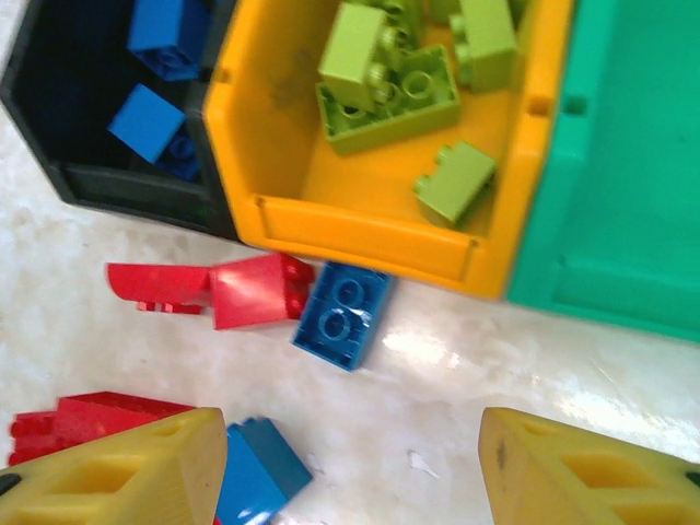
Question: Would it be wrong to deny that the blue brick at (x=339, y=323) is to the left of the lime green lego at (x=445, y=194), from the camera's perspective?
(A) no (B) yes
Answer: (B) yes

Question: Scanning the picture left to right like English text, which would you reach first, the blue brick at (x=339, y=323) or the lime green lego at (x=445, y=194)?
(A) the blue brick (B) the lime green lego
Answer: (A) the blue brick

